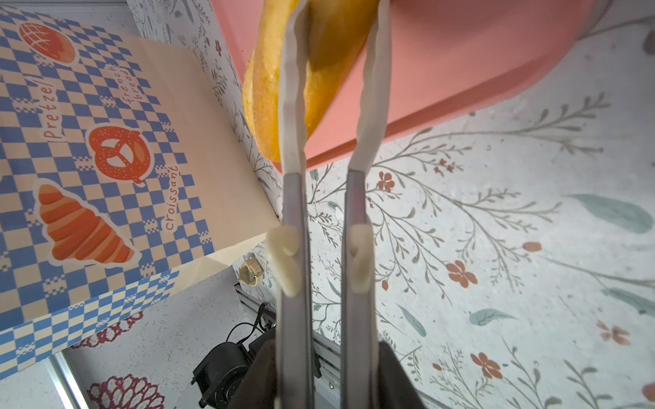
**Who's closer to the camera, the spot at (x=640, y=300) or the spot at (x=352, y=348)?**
The spot at (x=352, y=348).

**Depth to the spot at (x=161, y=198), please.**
27 cm.

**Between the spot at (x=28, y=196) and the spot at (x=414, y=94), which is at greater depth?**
The spot at (x=28, y=196).

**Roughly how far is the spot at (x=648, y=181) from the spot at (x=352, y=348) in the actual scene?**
12 cm.

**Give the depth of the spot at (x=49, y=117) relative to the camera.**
23 cm.

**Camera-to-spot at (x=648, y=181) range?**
10 cm.

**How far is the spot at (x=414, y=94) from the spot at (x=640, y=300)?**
13 cm.

